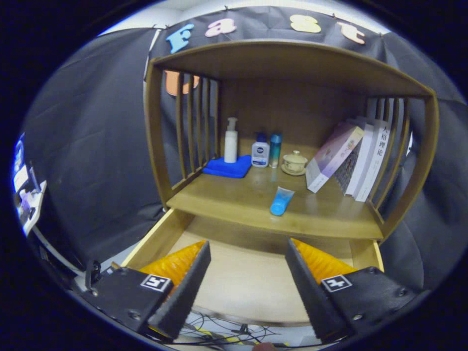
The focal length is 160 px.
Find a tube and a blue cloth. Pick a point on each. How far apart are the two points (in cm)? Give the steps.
Tube: pixel (283, 194), depth ~ 37.8 cm
Blue cloth: pixel (217, 168), depth ~ 49.5 cm
Gap in the image plane ~ 20.1 cm
Depth gap = 49.5 - 37.8 = 11.7 cm
Total distance = sqrt(gap in the image plane**2 + depth gap**2) = sqrt(20.1**2 + 11.7**2) = 23.3 cm
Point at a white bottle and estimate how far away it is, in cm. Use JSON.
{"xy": [261, 146], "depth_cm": 52.2}
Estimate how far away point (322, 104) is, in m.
0.434
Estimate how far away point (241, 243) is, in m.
0.388
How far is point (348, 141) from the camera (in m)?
0.326
